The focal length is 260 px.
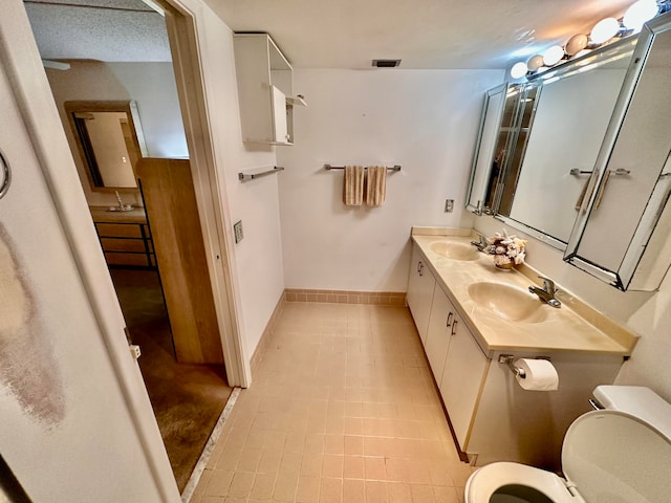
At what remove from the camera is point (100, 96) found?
282 cm

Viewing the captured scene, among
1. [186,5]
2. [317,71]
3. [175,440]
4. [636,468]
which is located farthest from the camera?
[317,71]

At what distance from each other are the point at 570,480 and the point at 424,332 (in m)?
1.19

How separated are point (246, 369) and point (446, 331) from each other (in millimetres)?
1379

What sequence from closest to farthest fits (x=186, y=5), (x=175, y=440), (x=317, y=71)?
1. (x=186, y=5)
2. (x=175, y=440)
3. (x=317, y=71)

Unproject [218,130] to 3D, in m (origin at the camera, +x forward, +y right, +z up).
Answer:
(1.37, -0.61, 0.64)

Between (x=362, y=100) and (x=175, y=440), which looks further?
(x=362, y=100)

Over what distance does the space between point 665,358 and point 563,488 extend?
0.63m

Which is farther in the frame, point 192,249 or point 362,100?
point 362,100

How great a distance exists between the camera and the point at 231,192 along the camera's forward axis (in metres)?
1.54

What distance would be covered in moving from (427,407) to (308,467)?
84 centimetres

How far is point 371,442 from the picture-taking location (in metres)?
1.54

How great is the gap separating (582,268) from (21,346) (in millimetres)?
1870

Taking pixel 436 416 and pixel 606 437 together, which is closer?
pixel 606 437

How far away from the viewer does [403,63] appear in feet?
6.66

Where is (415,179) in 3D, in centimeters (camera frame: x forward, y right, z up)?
(245, 75, 67)

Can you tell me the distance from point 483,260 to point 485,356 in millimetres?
1030

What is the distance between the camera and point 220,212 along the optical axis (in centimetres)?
144

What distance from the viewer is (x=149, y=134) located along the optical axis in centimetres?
290

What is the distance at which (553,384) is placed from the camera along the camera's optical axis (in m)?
1.06

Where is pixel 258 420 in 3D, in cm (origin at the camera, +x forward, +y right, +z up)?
(165, -49, -107)

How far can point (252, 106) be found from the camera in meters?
1.63

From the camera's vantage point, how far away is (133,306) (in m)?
2.79
